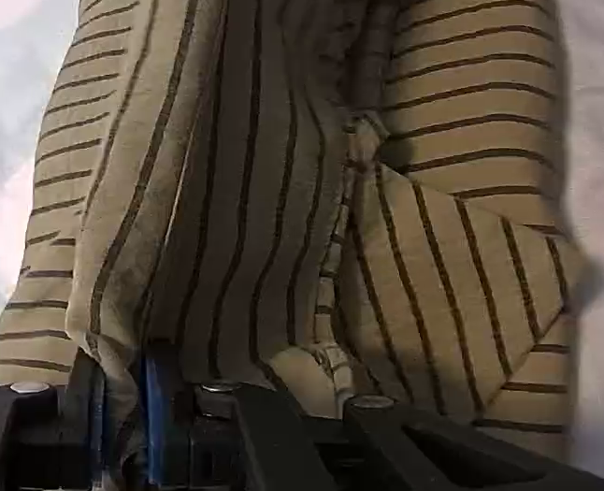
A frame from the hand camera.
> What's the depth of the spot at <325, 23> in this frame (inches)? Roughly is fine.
About 9 in from the camera.
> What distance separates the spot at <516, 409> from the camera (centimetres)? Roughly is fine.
The depth is 18 cm.
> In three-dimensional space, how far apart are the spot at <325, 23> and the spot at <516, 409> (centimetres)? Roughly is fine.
It comes to 13 cm.
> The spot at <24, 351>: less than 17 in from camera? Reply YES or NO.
YES.
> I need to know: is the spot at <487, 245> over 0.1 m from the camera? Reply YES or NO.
YES.
